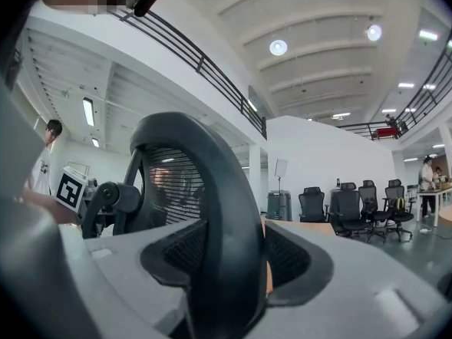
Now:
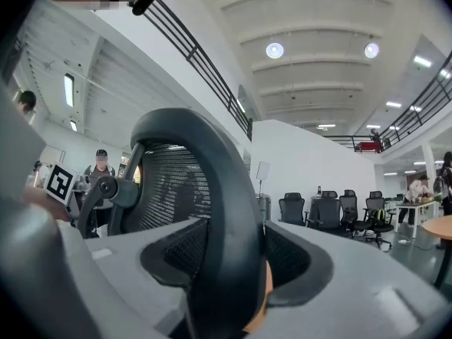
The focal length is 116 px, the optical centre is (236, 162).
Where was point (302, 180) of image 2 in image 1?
[321, 173]
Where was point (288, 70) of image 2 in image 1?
[294, 63]
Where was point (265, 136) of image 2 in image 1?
[280, 132]
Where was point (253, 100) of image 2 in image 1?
[264, 98]
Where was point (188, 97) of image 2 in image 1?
[201, 104]
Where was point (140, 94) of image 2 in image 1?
[157, 108]
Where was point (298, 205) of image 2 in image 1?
[317, 199]
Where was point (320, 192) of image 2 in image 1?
[339, 184]
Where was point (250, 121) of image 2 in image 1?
[263, 120]
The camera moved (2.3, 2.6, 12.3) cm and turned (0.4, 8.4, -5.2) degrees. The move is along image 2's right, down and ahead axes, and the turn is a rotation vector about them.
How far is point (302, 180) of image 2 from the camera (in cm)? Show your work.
Match in image 1: (321, 173)
Lens distortion: too large to triangulate
Estimated depth ≈ 304.1 cm
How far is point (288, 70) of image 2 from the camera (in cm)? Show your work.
Match in image 1: (294, 63)
Lens distortion: too large to triangulate
Estimated depth ≈ 409.6 cm
